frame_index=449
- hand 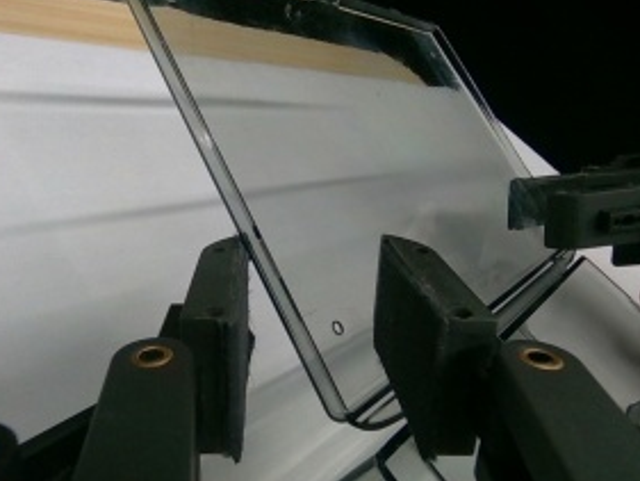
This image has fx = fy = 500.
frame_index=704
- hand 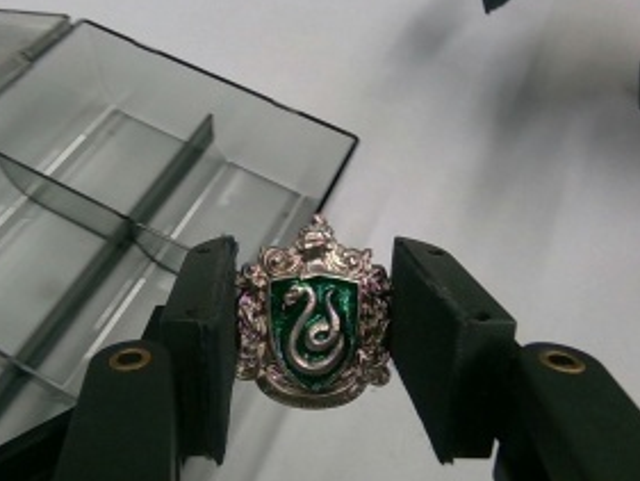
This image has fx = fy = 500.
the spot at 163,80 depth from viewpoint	7.8 in
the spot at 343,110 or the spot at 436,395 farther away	the spot at 343,110
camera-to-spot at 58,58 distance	7.2 in
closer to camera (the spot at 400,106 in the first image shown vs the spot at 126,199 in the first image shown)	the spot at 126,199 in the first image shown
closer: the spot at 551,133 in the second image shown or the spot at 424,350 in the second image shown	the spot at 424,350 in the second image shown
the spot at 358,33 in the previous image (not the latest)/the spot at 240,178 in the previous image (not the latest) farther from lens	the spot at 358,33 in the previous image (not the latest)
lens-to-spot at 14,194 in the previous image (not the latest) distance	5.5 in
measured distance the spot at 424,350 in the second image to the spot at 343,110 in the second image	7.7 in
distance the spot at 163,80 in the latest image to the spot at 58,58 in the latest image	1.6 in
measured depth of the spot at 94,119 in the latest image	8.6 in
